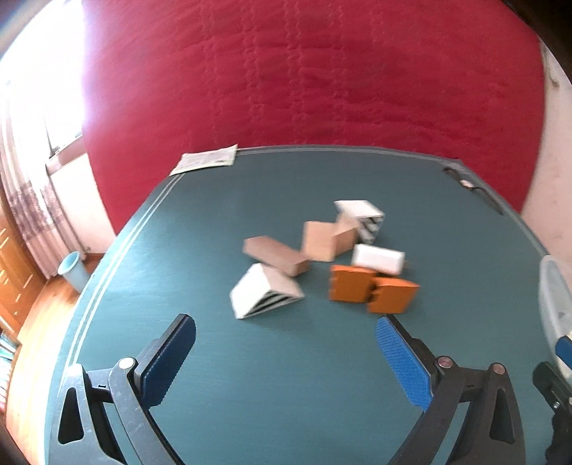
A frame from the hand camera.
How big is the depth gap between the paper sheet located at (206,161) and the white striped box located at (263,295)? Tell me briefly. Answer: Around 0.267 meters deeper.
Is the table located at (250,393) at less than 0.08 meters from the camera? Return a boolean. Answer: false
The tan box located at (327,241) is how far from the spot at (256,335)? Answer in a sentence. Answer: I'd say 0.110 meters.
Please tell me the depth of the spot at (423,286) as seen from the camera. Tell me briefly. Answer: Approximately 0.188 meters.
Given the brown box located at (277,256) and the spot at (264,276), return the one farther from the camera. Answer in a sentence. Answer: I think the brown box located at (277,256).
